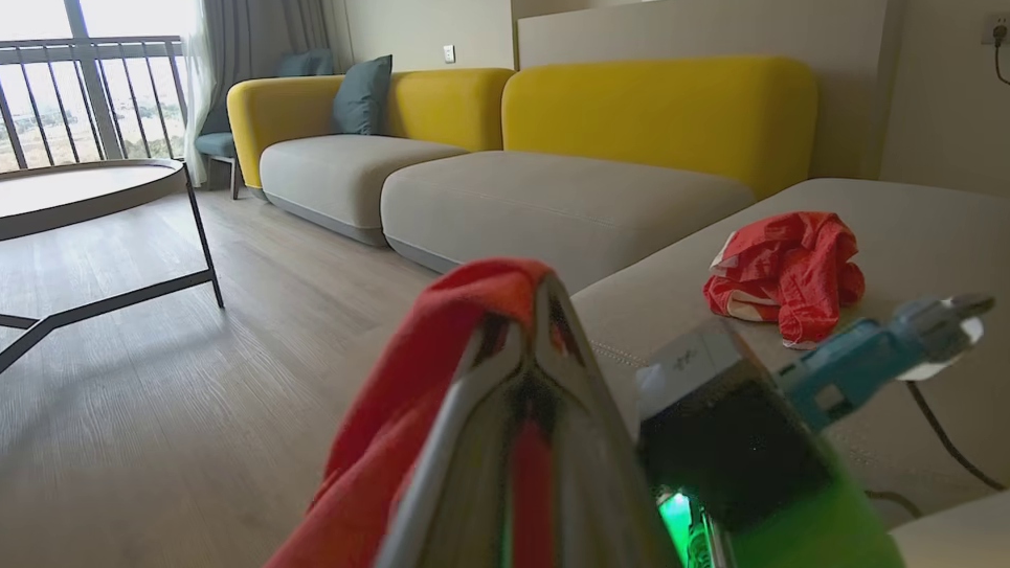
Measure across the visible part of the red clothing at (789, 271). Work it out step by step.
Actual size ≈ 13.4 cm
Opposite edges: (768, 320), (817, 212)
Apparent size = √((817 - 768)² + (320 - 212)²) = 119 px
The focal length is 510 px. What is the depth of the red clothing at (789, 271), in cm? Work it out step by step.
Depth = focal length · actual size / apparent size = 510 · 13.4 / 119 = 57.4 cm
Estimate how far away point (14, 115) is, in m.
2.513
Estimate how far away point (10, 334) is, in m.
1.348
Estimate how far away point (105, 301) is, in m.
1.333
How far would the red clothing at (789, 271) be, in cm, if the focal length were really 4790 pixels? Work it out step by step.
Depth = focal length · actual size / apparent size = 4790 · 13.4 / 119 = 539.4 cm
